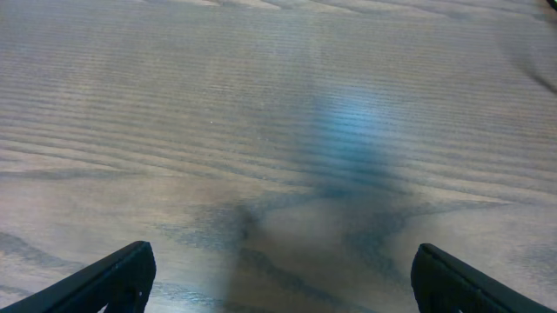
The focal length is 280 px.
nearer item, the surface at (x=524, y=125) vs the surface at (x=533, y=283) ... the surface at (x=533, y=283)
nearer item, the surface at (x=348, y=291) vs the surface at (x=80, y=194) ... the surface at (x=348, y=291)
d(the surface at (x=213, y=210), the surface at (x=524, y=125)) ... 235 millimeters
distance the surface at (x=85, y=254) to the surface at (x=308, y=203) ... 143 millimeters
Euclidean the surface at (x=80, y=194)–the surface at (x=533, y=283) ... 289 millimeters
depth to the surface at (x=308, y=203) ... 186 millimeters
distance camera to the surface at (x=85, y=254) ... 173 millimeters
